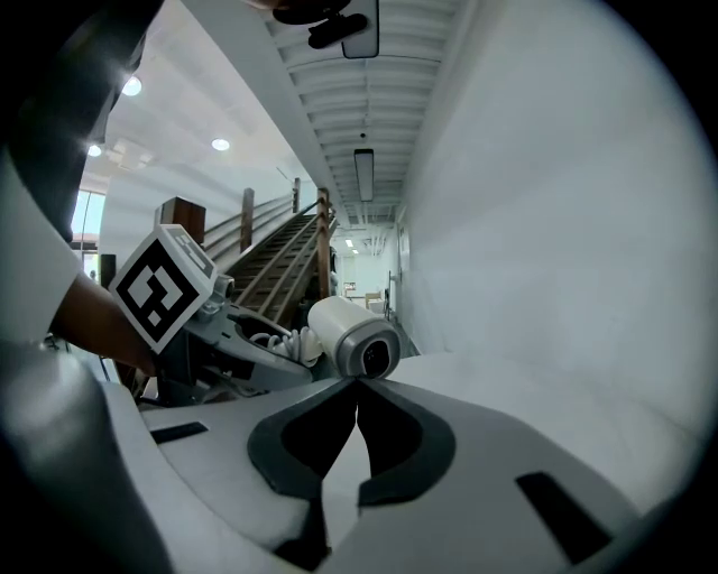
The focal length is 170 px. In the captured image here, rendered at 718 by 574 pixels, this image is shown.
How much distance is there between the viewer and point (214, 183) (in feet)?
6.079

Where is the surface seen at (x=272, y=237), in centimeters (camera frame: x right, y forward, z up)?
(-64.2, 113.7, 38.2)

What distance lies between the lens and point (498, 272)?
0.655 metres

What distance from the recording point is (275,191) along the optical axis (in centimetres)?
361.2

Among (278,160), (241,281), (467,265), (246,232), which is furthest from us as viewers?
(278,160)

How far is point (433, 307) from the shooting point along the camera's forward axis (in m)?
1.580

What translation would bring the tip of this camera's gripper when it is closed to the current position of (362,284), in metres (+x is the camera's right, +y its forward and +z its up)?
(0.098, 4.122, 0.170)

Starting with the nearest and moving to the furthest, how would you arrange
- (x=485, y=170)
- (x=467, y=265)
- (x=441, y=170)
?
1. (x=485, y=170)
2. (x=467, y=265)
3. (x=441, y=170)

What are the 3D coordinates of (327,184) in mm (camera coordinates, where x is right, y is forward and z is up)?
(-515, 2424, 1671)

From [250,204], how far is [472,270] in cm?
351.1

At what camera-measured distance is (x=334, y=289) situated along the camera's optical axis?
9.937ft

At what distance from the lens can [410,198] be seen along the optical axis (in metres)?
2.321

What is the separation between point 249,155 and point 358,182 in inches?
91.96

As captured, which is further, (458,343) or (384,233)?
(384,233)

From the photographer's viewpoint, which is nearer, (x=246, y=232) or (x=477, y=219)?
(x=477, y=219)

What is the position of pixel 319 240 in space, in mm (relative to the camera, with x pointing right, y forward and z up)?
(-614, 2496, 742)

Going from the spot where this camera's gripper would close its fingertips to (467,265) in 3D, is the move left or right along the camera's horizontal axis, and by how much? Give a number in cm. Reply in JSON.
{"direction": "right", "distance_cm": 67.7}

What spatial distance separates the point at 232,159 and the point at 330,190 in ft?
6.072

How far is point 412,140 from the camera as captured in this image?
1654 mm

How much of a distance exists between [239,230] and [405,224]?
115.78 inches

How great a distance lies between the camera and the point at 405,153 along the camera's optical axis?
6.266 ft

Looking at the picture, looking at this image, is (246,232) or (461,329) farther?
(246,232)

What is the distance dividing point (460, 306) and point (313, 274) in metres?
1.963

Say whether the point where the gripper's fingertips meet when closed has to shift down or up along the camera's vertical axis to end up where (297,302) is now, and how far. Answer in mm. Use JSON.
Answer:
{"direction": "down", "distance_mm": 101}

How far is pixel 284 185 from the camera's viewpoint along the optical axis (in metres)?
4.035

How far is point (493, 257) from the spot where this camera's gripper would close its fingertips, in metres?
0.903

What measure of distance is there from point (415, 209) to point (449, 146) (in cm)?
113.3
